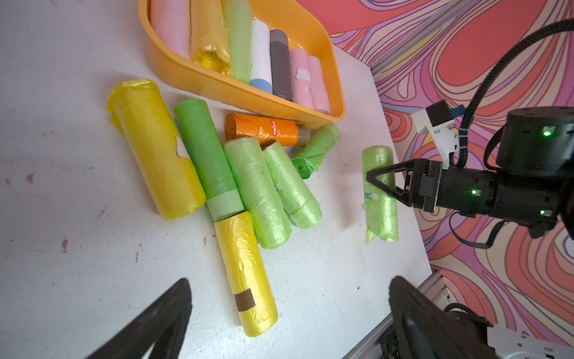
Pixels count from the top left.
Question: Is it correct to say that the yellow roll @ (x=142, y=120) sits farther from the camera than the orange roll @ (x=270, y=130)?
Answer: No.

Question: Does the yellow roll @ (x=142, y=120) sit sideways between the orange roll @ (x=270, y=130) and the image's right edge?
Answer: No.

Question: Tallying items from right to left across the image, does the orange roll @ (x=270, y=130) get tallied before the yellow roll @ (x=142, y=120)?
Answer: Yes.

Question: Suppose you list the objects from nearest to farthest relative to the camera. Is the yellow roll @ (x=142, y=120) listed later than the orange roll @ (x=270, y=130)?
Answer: No.

